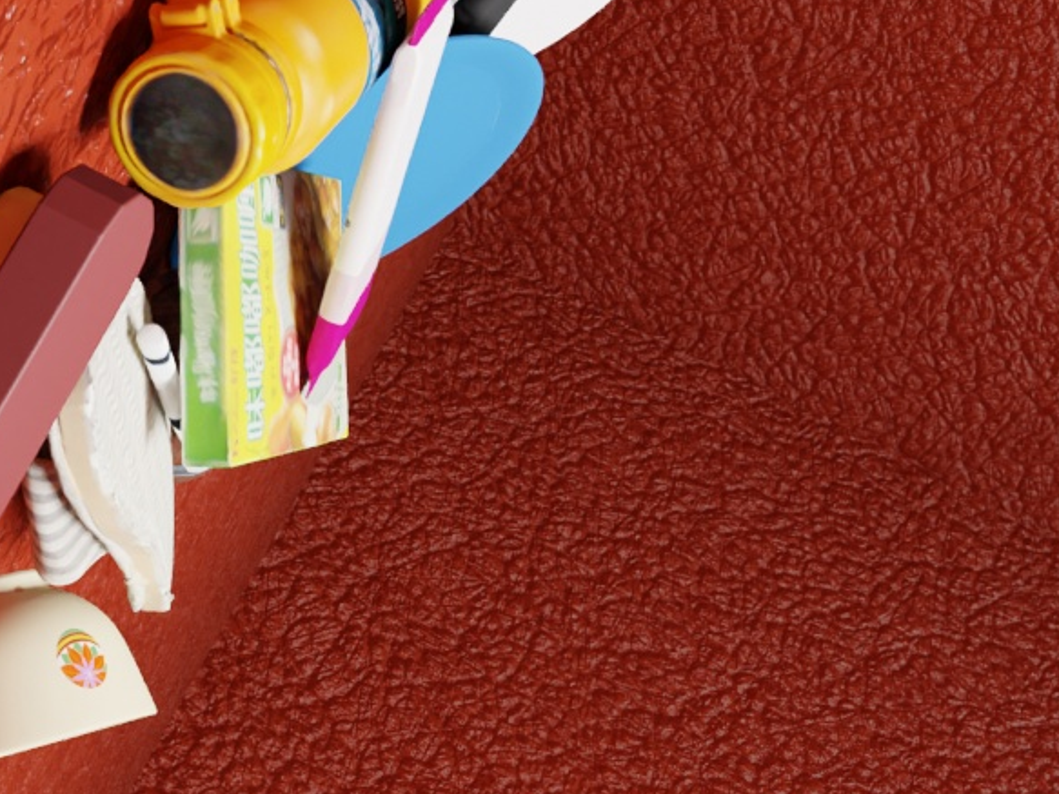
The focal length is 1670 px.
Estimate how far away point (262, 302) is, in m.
0.755
